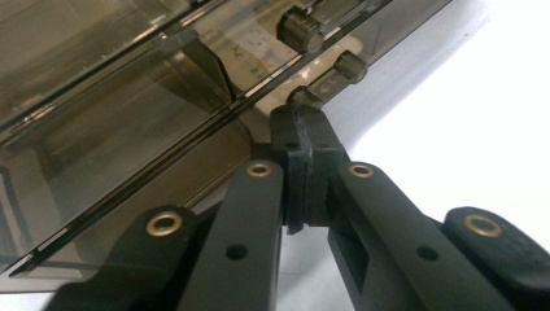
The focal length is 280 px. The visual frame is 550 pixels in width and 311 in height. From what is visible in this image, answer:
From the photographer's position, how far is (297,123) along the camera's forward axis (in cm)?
9.5

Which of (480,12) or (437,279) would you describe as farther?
(480,12)

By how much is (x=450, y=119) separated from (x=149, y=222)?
0.121 meters

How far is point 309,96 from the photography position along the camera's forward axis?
102mm

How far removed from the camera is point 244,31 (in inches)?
2.88

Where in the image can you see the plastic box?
(130, 117)

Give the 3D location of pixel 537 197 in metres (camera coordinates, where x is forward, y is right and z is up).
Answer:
(0.102, 0.096, -0.015)

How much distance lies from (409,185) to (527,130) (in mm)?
55

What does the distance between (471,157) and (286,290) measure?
89mm

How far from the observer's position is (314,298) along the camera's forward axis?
3.77 inches

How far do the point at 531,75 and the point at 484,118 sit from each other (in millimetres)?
33

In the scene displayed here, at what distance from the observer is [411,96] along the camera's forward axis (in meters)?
0.127

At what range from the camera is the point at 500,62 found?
129 mm

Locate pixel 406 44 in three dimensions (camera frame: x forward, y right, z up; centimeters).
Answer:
(13.9, 6.5, 5.5)

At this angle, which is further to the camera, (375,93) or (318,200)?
(375,93)

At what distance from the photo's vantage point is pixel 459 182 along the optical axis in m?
0.108

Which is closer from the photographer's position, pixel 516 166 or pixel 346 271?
pixel 346 271

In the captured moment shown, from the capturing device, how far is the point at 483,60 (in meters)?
0.131
